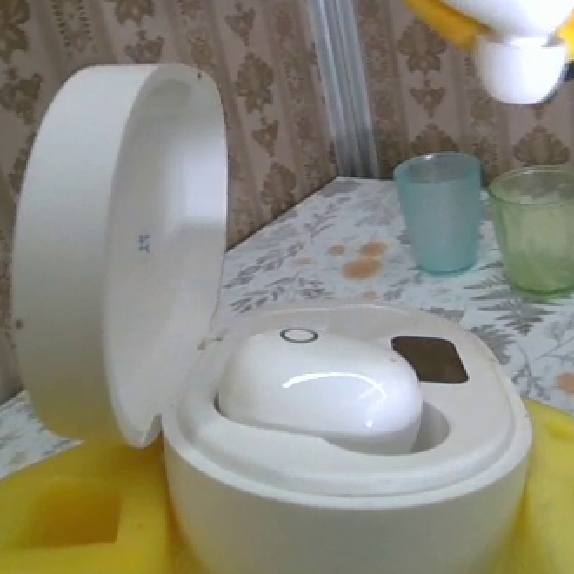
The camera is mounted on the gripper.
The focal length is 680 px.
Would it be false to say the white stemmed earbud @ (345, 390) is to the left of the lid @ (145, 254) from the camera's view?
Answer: Yes.
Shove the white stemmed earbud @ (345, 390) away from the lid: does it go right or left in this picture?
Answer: Right.
